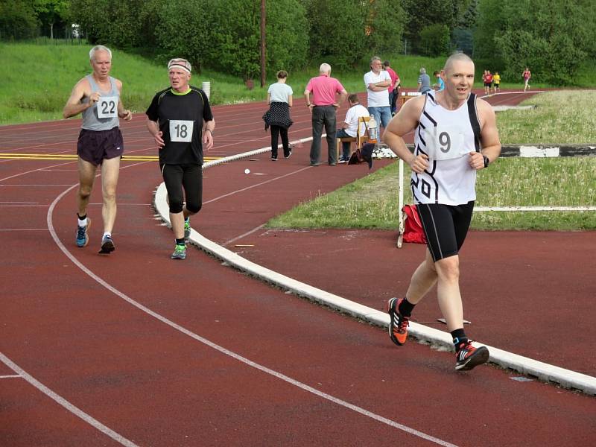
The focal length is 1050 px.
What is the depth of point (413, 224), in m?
8.352
